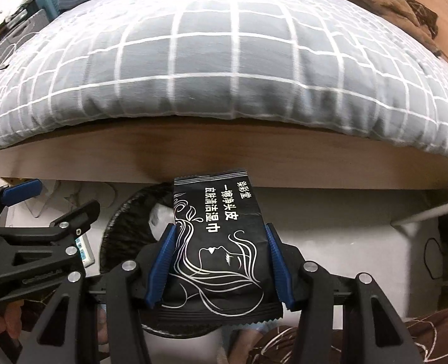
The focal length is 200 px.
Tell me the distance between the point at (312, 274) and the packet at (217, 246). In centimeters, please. roughly 5.2cm
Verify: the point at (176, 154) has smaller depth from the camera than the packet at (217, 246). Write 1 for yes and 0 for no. 0
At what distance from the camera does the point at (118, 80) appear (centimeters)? roughly 13.1cm
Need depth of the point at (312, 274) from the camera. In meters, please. roughly 0.067m
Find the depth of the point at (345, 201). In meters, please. roughly 0.585m
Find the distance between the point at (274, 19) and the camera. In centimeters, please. roughly 12.3cm
